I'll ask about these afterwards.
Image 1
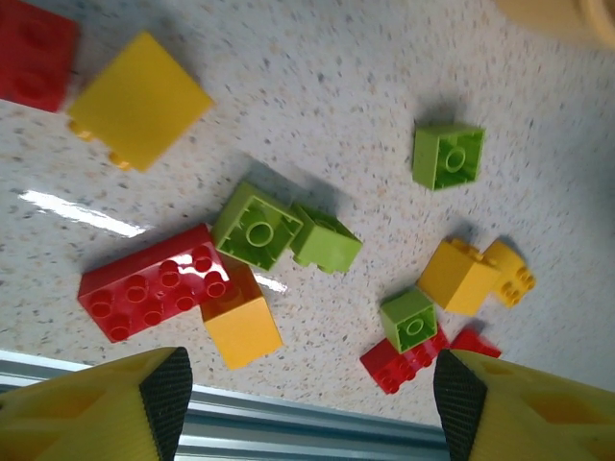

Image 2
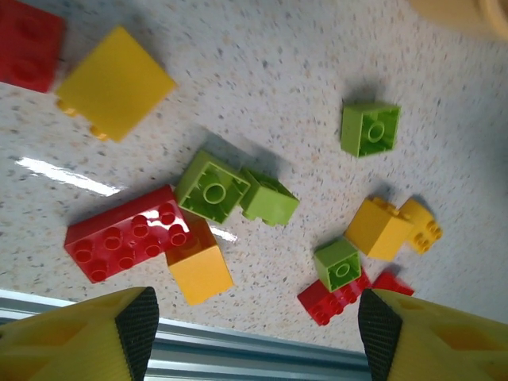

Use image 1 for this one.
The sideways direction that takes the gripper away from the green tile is left.
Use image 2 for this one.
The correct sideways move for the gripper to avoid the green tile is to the left.
